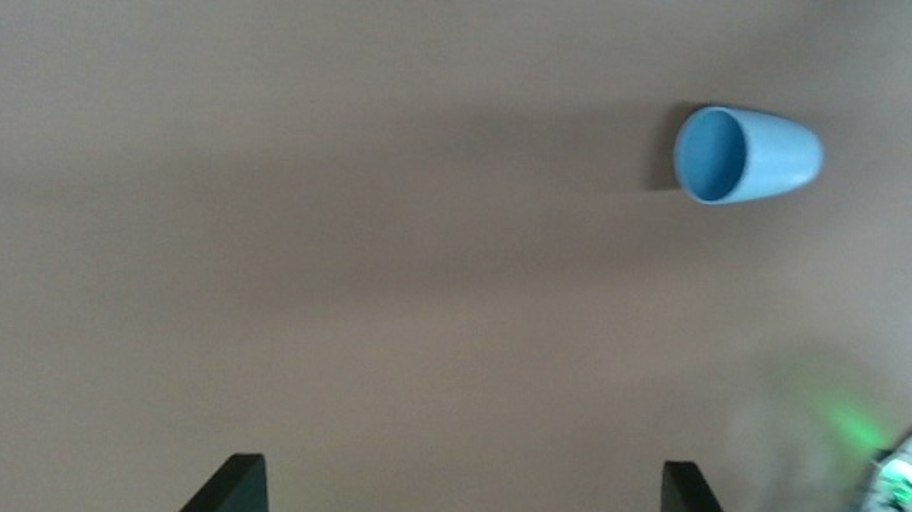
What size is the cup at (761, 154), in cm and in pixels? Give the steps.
Real size ~ 12.8 cm
Endpoints: (674, 154), (822, 154)
Size in pixels = 822 - 674 = 148 px
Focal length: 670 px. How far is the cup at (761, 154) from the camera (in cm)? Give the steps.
Depth = focal length * real size / size in pixels = 670 * 12.8 / 148 = 57.9 cm
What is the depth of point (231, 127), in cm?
42.4
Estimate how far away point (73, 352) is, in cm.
44.9
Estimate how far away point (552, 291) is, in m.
0.59
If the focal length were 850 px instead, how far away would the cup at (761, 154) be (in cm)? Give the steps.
Depth = focal length * real size / size in pixels = 850 * 12.8 / 148 = 73.5 cm
